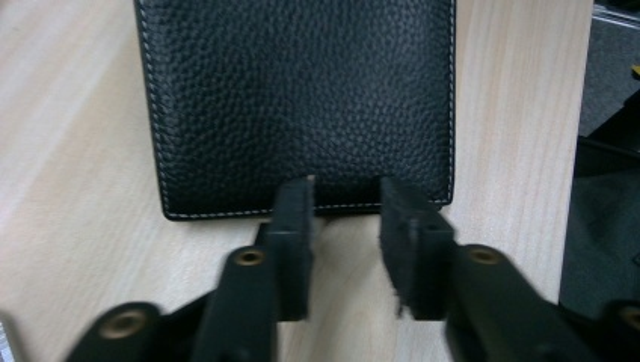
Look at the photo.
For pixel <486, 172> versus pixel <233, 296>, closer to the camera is pixel <233, 296>.
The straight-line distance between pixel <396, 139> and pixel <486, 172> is 2.1 inches.
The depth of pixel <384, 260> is 3.7 inches.
